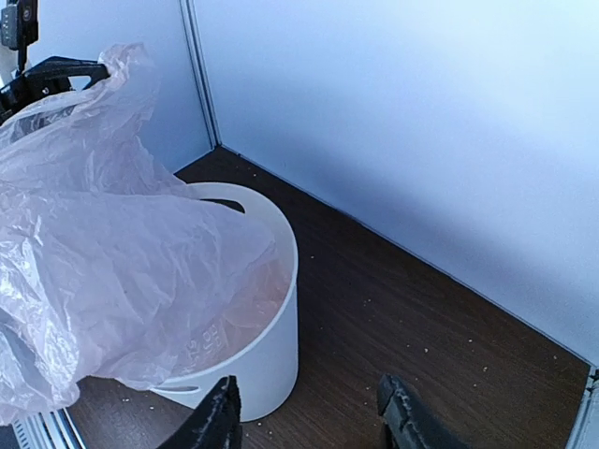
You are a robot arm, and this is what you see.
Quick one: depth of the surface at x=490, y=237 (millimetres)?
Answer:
475 mm
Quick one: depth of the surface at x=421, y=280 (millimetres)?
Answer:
574 mm
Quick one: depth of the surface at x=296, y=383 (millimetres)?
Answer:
452 mm
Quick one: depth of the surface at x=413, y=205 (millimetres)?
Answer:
568 mm
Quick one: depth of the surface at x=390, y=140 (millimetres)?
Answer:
522 mm
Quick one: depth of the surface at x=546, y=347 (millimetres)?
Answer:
444 mm
